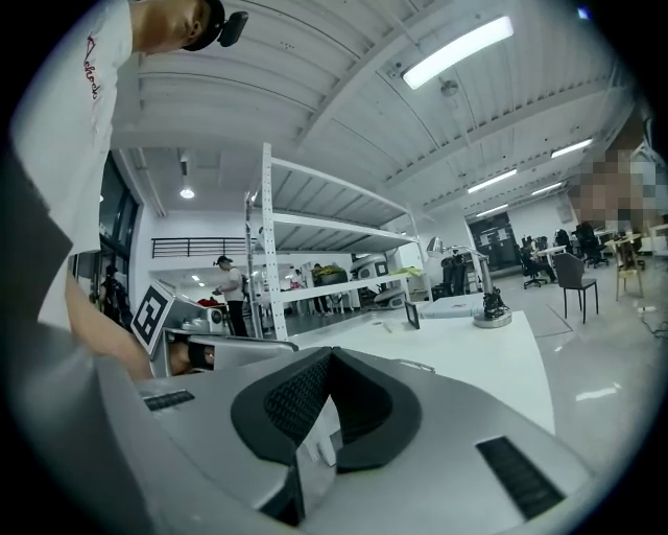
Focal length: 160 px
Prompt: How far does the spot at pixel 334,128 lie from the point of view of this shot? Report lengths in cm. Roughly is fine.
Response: 159cm

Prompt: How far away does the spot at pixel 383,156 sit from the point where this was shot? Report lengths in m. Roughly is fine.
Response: 2.17m

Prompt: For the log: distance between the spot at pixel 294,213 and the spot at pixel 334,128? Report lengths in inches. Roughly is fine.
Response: 49in

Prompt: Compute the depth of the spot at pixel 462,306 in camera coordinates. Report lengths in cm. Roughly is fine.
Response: 103cm

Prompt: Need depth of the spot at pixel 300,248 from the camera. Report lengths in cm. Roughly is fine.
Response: 145cm

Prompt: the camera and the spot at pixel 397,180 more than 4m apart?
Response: no

